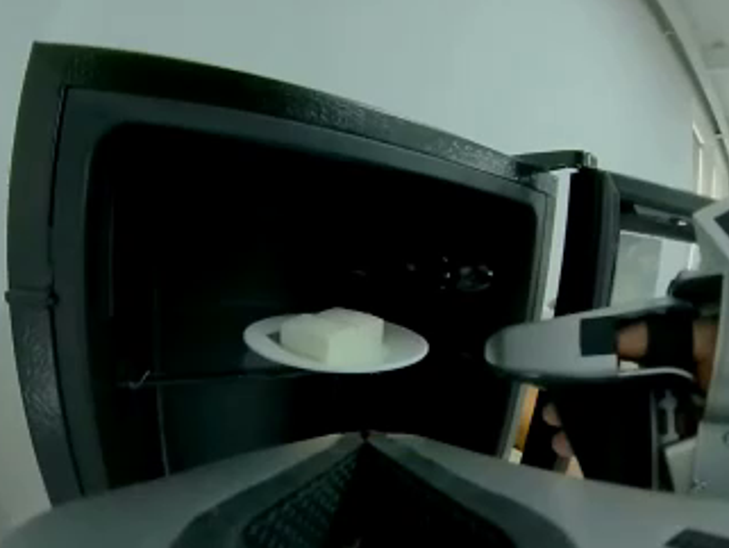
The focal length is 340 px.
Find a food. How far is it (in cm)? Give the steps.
Pixel: (337, 337)
Endpoints: (280, 337), (382, 337)
Apparent size = 382 - 280 = 102 px
Physical size ~ 8.5 cm
Distance = focal length * physical size / apparent size = 340 * 8.5 / 102 = 28.3 cm
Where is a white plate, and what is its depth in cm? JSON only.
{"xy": [403, 349], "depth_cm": 27.9}
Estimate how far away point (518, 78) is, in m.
0.939
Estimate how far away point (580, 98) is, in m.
1.134
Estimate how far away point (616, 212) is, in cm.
24.2
